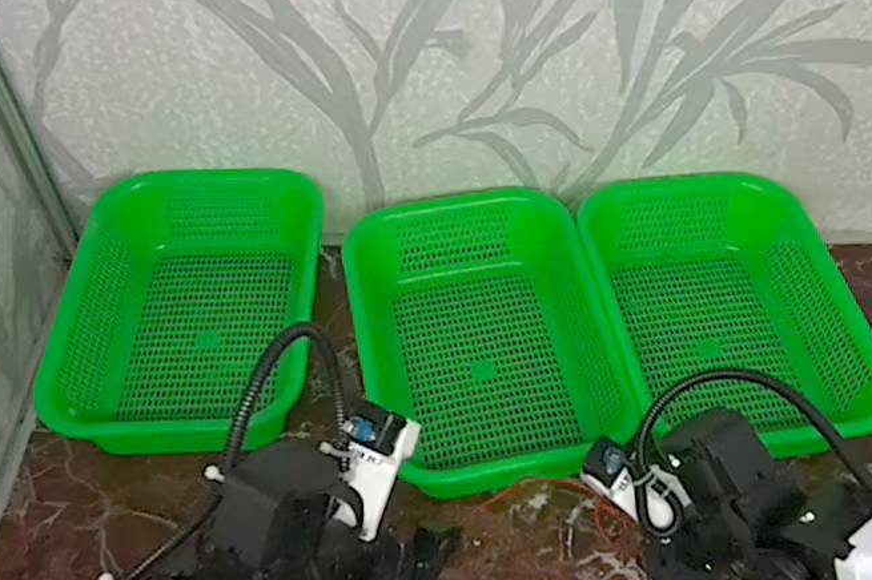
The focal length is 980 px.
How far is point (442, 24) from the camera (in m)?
1.051
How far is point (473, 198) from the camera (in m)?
1.189
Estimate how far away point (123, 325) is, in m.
1.140
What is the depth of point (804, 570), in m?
0.622
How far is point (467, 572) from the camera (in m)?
0.954
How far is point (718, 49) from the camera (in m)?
1.079
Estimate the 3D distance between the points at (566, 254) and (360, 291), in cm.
23.7
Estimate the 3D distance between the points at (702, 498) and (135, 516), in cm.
60.7
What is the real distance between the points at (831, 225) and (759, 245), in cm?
15.3
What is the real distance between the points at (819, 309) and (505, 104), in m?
0.425
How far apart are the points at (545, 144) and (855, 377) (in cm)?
44.2
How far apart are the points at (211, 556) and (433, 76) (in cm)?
66.6
